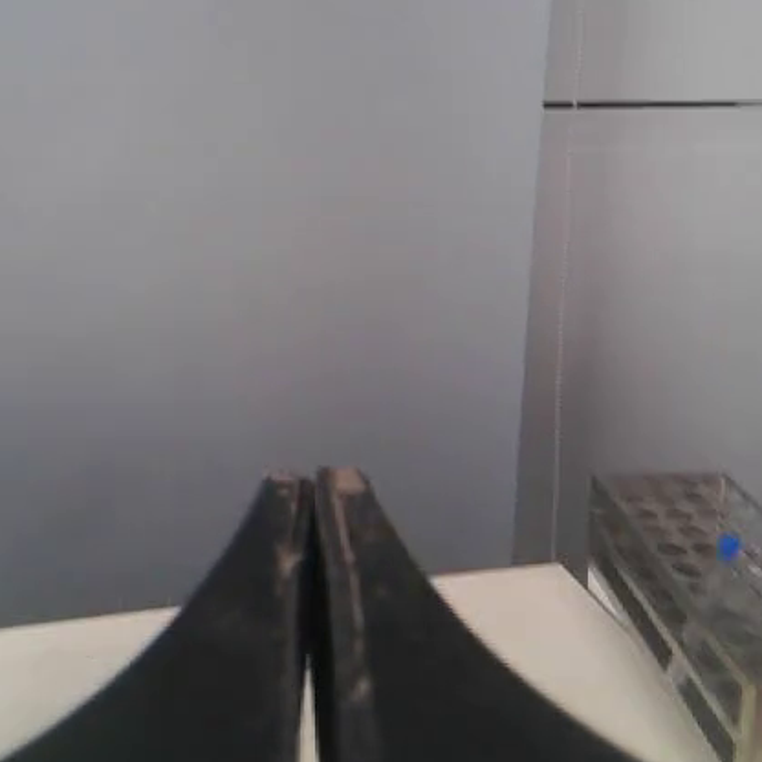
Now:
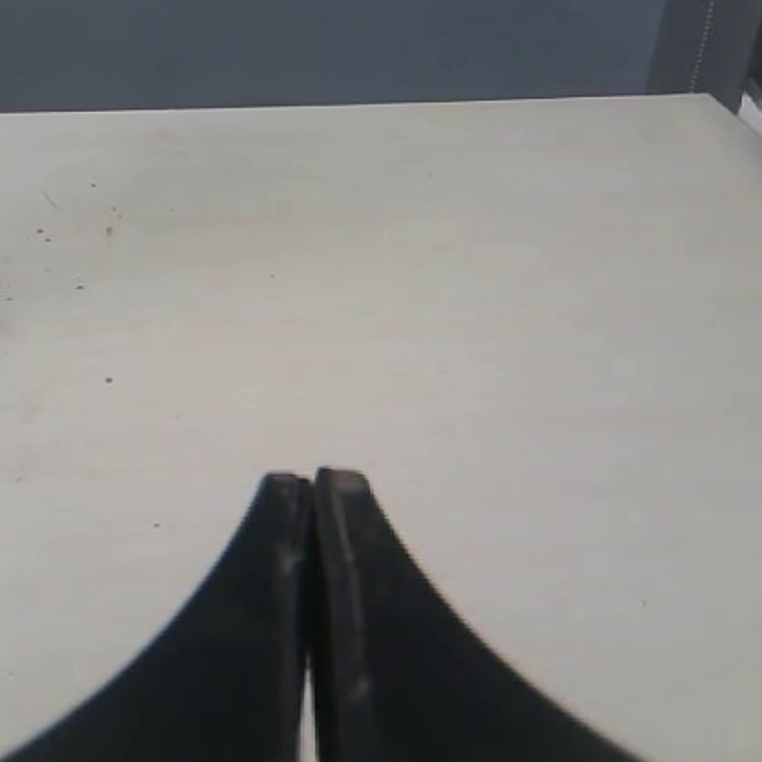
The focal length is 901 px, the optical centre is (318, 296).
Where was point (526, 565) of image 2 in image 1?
out of view
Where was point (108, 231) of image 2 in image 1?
out of view
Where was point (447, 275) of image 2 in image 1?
out of view
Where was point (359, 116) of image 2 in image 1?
hidden
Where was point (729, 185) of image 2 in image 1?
[583, 685]
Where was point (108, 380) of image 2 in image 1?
out of view
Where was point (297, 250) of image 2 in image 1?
out of view
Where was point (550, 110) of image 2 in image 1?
hidden
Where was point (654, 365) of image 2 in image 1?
out of view
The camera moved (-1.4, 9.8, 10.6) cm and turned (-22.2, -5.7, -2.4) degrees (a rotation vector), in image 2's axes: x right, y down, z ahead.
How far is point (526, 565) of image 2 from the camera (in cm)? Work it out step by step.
Match in image 1: out of view, so can't triangulate
Depth by eye ≈ 33.9 cm
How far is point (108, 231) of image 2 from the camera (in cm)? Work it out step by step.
Match in image 1: out of view, so can't triangulate
Depth by eye ≈ 52.8 cm
